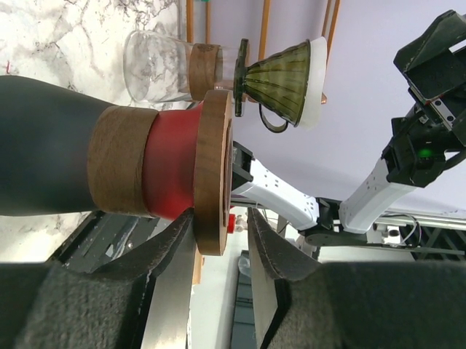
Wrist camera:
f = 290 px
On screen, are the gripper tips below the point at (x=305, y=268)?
No.
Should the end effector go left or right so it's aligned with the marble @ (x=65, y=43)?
Confirmed: left.
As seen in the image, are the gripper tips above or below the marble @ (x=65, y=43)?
The gripper tips appear below the marble @ (x=65, y=43) in the image.
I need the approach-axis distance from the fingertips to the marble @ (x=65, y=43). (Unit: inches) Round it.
Approximately 6 inches.
